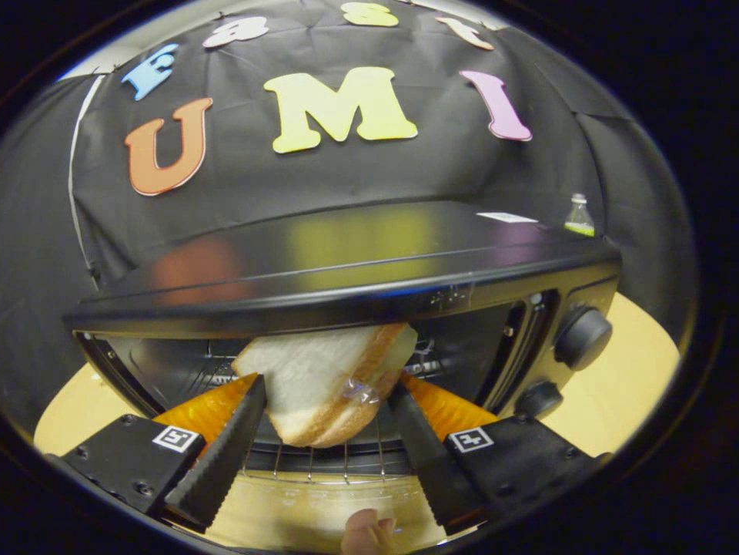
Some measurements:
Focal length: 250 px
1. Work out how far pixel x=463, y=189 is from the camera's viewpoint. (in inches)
about 21.4 in
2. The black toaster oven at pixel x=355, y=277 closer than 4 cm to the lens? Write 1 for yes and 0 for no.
0
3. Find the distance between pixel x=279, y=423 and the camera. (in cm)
about 11.1 cm
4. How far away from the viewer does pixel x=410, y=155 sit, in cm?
about 51.5 cm
